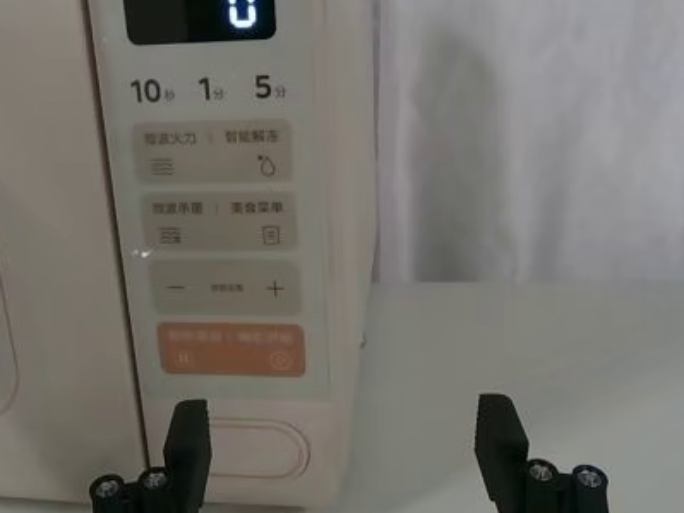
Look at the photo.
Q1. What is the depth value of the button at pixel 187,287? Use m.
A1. Around 0.256 meters.

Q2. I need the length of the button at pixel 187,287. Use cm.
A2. I'd put the button at pixel 187,287 at 5.7 centimeters.

